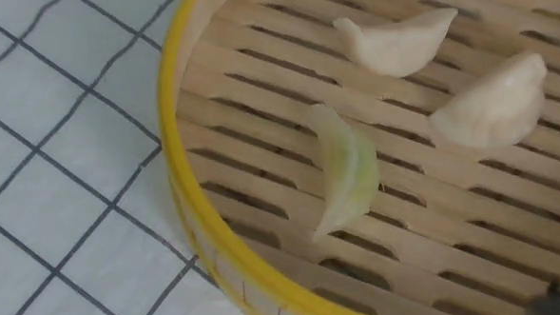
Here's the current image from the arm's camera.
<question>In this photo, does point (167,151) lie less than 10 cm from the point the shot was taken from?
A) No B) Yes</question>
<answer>A</answer>
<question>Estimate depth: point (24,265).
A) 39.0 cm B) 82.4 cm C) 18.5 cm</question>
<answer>A</answer>
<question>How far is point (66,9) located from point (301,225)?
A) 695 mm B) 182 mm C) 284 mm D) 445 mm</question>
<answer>B</answer>
